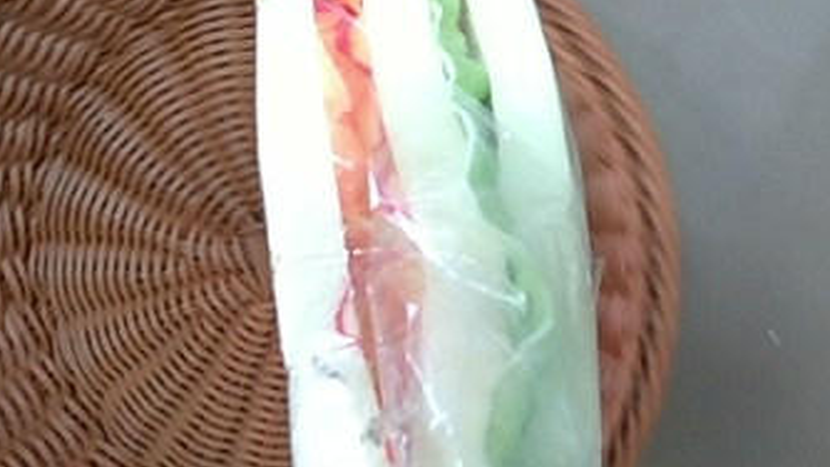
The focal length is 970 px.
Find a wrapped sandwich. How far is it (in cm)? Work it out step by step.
Location: (431, 356)
Opposite edges: (281, 348), (595, 314)
Span in pixels = sqrt((595 - 281)^2 + (348 - 314)^2) = 316 px
Actual span: about 3.9 cm
Distance = focal length * actual span / span in pixels = 970 * 3.9 / 316 = 12.0 cm
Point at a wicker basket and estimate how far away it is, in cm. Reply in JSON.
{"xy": [50, 281], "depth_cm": 38.8}
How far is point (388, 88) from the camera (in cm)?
12.6
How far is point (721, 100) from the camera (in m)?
0.383
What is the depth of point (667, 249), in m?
0.330
